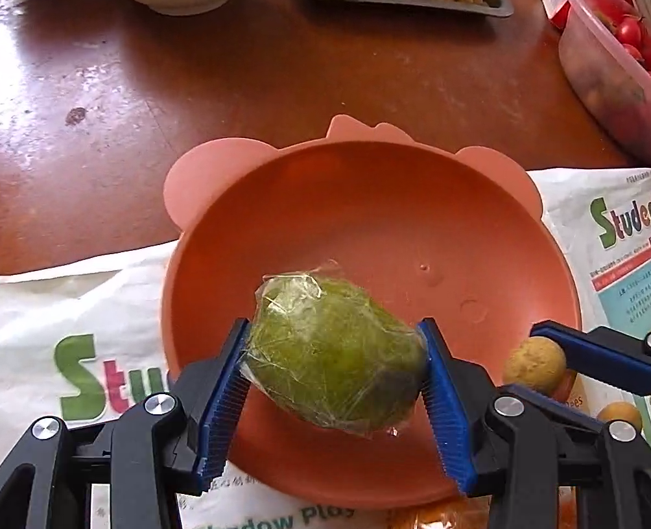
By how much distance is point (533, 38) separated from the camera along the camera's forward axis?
0.29m

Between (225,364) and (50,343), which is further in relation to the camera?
(50,343)

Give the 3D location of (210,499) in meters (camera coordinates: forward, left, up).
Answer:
(0.115, 0.039, -0.080)

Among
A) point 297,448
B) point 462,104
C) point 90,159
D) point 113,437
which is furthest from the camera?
point 462,104

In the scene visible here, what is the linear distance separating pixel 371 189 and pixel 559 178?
0.13m

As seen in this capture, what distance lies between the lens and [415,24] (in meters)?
0.25

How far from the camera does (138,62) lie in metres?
0.19

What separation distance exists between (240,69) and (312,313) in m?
0.16

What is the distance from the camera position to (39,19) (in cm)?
19.2

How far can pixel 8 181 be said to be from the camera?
0.14 meters

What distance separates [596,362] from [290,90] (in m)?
0.19

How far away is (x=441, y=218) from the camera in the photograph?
0.17m

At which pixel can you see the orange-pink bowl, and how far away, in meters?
(398, 209), 0.166 meters

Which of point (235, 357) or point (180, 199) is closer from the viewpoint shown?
point (235, 357)

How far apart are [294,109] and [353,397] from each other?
15.2cm

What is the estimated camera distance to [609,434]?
64 mm

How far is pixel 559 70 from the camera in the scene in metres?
0.27

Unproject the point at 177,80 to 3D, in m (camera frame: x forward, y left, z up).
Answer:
(0.187, 0.079, 0.097)
